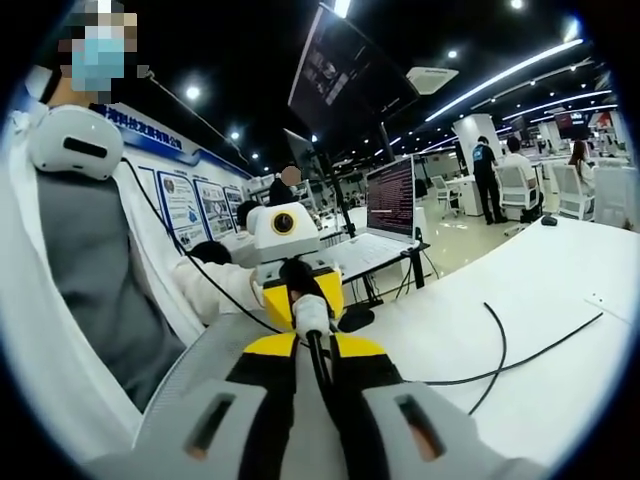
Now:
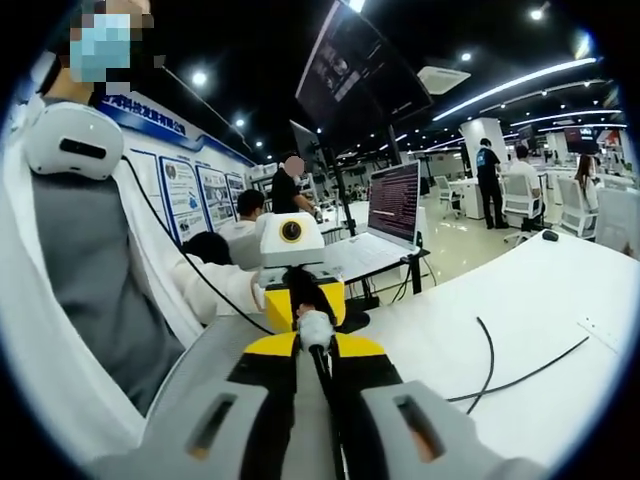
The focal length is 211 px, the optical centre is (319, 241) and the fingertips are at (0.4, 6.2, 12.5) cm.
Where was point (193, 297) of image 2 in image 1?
[194, 297]
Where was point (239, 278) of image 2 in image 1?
[239, 276]
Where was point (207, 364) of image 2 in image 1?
[207, 363]
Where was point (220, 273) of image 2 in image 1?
[220, 272]
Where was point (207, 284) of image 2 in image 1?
[209, 281]
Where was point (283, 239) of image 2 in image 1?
[276, 232]
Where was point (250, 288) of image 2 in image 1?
[250, 285]
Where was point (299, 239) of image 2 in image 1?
[292, 230]
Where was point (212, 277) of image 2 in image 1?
[213, 275]
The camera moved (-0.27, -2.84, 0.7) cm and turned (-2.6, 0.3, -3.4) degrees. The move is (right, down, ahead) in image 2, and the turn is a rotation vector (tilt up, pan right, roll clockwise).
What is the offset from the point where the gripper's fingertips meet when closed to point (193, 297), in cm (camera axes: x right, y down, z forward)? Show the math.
Same point in image 1: (194, 297)
Lens distortion: too large to triangulate
Depth ~ 28.3 cm
Right of the camera ~ -20.0 cm
Down from the camera ~ 8.9 cm
From the fingertips = (right, down, depth) - fingertips = (-20.0, 8.9, 28.3) - (0.4, 6.2, 12.5) = (-20.4, 2.7, 15.8) cm
Would the fingertips close on that exact spot? no
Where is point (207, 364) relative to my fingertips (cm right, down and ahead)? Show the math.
Same point in image 1: (207, 363)
Lens distortion: too large to triangulate
Depth ~ 20.9 cm
Right of the camera ~ -14.4 cm
Down from the camera ~ 15.9 cm
From the fingertips = (right, down, depth) - fingertips = (-14.4, 15.9, 20.9) - (0.4, 6.2, 12.5) = (-14.8, 9.7, 8.4) cm
Would the fingertips close on that exact spot? no
